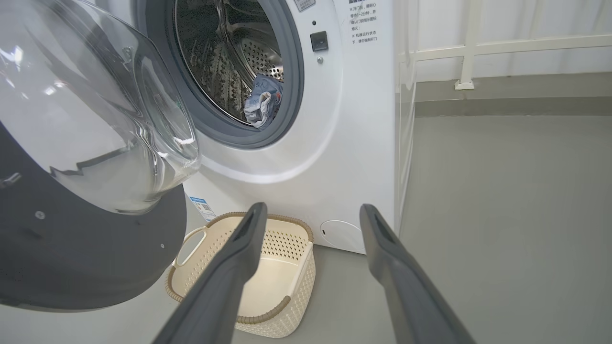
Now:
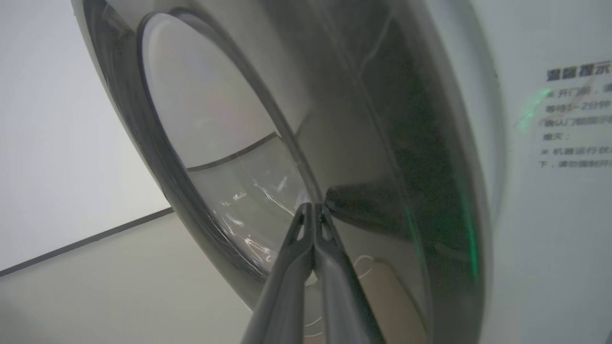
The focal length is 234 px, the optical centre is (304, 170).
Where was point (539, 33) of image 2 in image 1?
out of view
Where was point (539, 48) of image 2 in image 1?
out of view
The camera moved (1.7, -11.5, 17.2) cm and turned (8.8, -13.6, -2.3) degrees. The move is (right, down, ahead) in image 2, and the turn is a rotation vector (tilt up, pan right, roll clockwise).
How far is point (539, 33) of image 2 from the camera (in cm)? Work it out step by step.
Match in image 1: out of view, so can't triangulate
Estimated depth ≈ 8.2 cm
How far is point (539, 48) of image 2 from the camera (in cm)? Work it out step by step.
Match in image 1: out of view, so can't triangulate
Estimated depth ≈ 8.4 cm
